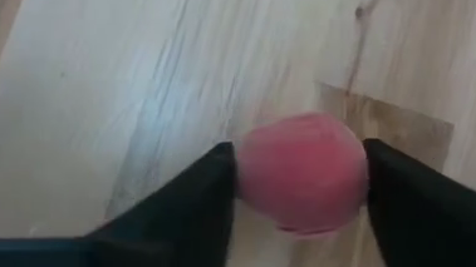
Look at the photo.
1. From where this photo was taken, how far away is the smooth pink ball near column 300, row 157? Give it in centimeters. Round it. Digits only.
9
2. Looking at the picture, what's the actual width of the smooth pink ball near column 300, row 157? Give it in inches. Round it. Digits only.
1
